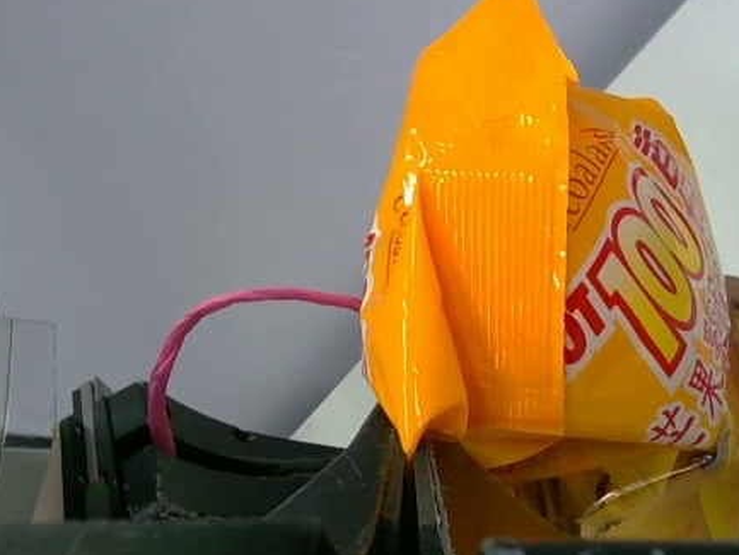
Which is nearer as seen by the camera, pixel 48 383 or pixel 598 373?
pixel 598 373

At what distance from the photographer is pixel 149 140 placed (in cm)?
48.4

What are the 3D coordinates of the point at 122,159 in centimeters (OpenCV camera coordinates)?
(-17.1, -8.1, 48.3)

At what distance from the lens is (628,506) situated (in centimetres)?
14.3

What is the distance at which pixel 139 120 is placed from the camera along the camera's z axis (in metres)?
0.473

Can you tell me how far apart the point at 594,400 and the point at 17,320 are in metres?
0.133

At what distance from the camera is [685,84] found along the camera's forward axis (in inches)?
20.84

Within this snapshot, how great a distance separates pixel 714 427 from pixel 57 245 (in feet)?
1.531

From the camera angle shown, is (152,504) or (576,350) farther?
(152,504)

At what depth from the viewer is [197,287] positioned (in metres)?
0.571

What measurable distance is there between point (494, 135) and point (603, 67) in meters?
0.530

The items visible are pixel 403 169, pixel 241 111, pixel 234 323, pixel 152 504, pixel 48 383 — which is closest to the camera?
pixel 403 169

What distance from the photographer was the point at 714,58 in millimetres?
520

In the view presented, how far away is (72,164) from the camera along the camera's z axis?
0.471 metres

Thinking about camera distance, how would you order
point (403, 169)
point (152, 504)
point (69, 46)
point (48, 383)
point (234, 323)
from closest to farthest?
point (403, 169)
point (48, 383)
point (152, 504)
point (69, 46)
point (234, 323)

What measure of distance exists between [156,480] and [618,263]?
13.5cm

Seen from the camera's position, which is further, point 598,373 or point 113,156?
point 113,156

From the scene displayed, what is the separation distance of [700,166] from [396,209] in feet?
1.465

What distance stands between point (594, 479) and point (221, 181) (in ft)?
1.411

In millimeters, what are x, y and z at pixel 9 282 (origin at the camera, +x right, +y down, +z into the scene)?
(-258, 4, 499)

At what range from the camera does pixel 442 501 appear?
8.4 centimetres

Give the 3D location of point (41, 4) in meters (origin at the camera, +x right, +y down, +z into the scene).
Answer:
(-0.189, -0.157, 0.412)

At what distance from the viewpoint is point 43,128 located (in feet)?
1.477
